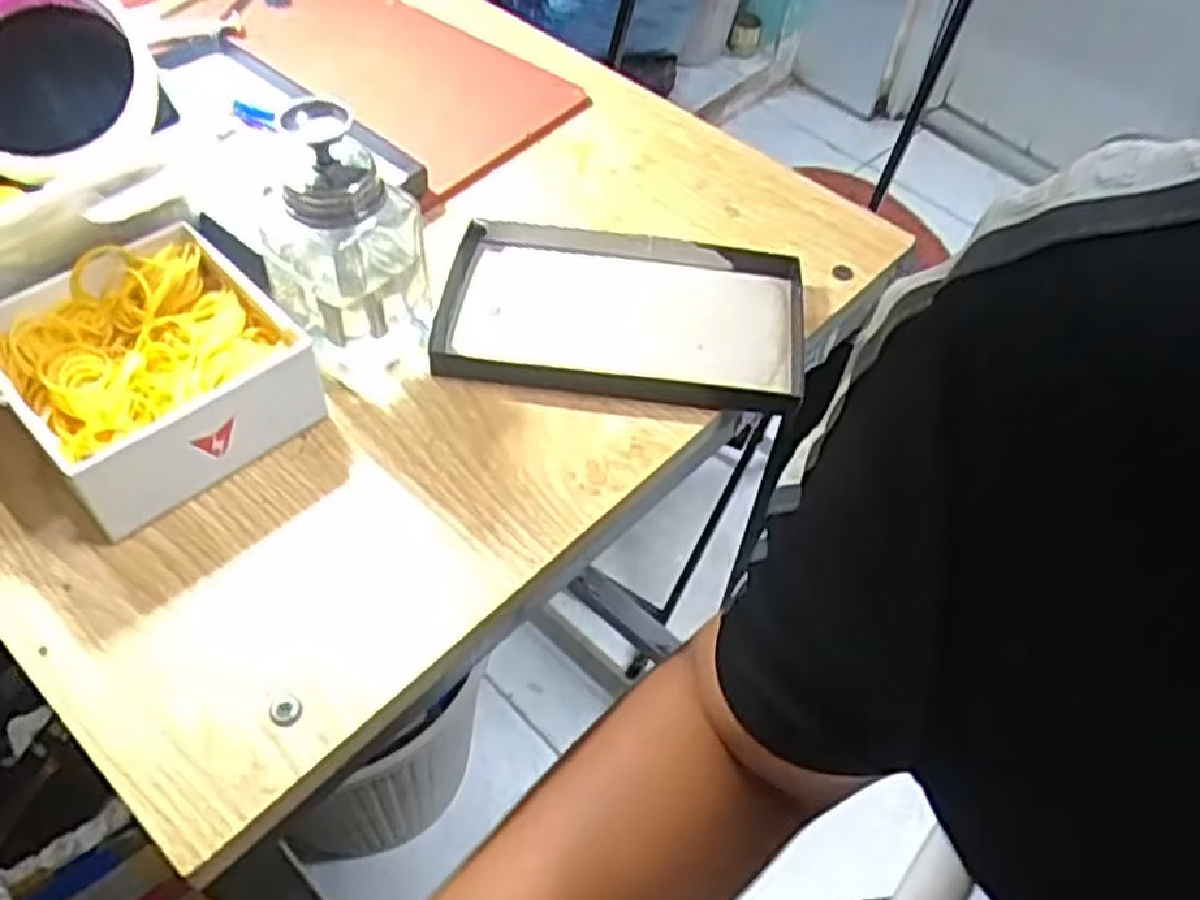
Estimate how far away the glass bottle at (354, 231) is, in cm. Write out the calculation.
Opposite edges: (335, 99), (356, 391)
True size ~ 12.3 cm
Size in the image = sqrt((356 - 335)**2 + (391 - 99)**2) = 293 px
Focal length ~ 920 px
Depth = focal length * true size / size in the image = 920 * 12.3 / 293 = 38.6 cm
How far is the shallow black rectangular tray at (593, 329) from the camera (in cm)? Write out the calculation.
Opposite edges: (441, 294), (804, 338)
True size ~ 17.9 cm
Size in the image = sqrt((804 - 441)**2 + (338 - 294)**2) = 366 px
Depth = focal length * true size / size in the image = 920 * 17.9 / 366 = 45.0 cm
